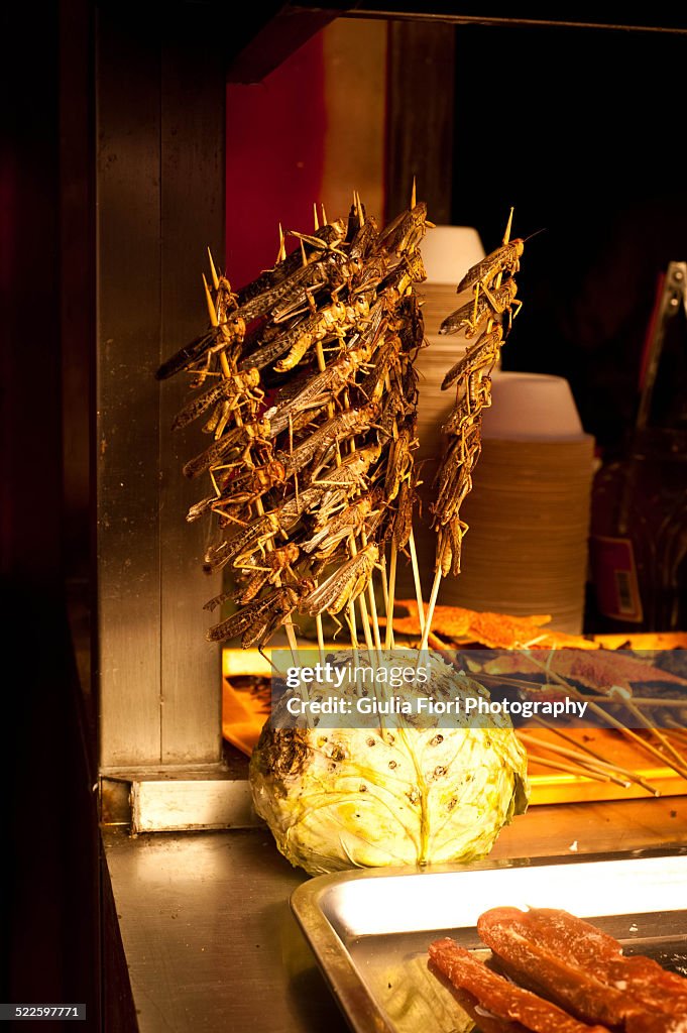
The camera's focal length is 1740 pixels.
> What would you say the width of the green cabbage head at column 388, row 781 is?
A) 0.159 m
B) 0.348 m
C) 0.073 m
A) 0.159 m
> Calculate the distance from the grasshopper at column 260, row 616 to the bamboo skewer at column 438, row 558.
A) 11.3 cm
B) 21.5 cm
A) 11.3 cm
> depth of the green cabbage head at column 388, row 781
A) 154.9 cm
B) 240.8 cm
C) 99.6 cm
C) 99.6 cm
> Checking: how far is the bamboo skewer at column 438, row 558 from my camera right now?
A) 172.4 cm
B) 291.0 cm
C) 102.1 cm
C) 102.1 cm
